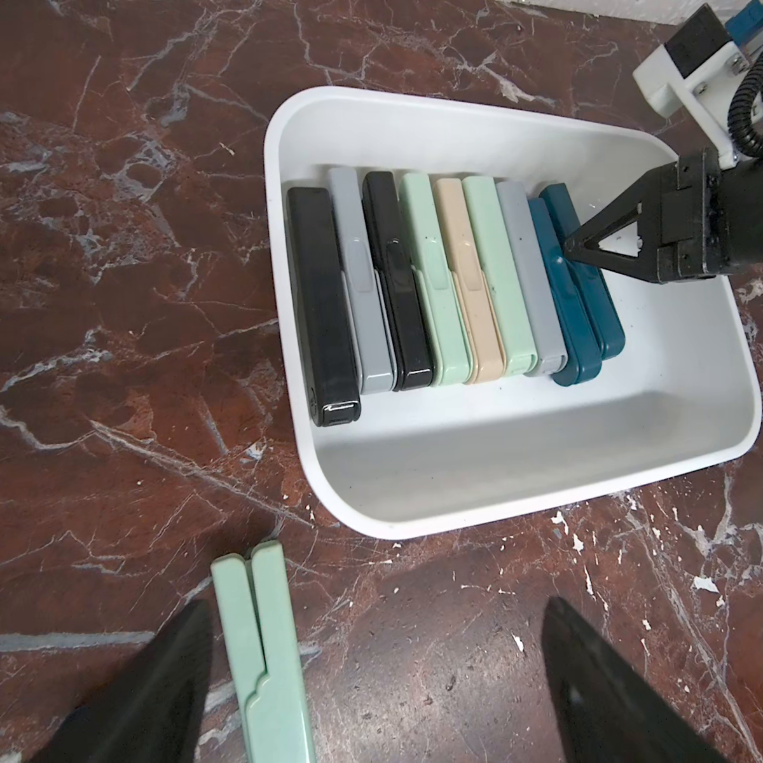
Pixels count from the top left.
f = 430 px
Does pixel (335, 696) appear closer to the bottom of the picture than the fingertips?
Yes.
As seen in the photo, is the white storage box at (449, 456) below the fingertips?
No.
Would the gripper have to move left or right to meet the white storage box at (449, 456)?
Looks like right.
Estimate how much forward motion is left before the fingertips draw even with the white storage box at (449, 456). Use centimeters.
18.7 centimeters or so.
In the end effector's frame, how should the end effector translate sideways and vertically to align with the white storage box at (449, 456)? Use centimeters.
It's 5.2 centimeters right and 9.6 centimeters down.
